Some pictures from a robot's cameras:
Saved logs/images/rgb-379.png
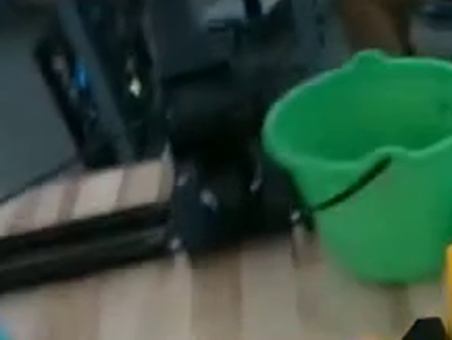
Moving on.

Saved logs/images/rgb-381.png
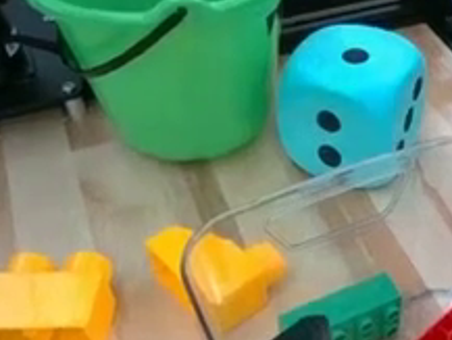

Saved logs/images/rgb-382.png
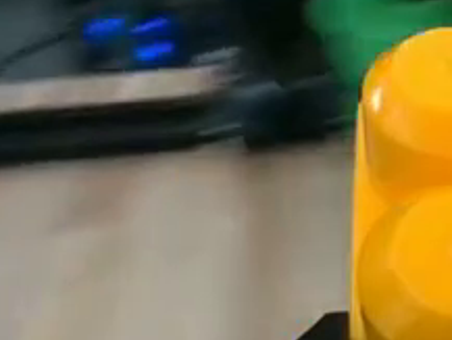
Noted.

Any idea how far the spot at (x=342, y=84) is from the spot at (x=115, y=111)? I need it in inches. 8.7
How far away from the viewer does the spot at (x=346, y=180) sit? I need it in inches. 21.0
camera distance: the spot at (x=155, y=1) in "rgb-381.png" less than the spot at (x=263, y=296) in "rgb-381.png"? no
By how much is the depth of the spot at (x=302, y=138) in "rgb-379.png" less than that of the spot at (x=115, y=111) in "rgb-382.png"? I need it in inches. 5.5
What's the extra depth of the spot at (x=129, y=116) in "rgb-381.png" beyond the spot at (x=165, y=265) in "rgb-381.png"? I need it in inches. 2.7
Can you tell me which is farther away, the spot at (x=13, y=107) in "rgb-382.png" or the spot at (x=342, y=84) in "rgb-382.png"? spot at (x=13, y=107) in "rgb-382.png"
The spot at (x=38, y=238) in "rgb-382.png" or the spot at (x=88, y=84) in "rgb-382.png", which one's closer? spot at (x=38, y=238) in "rgb-382.png"
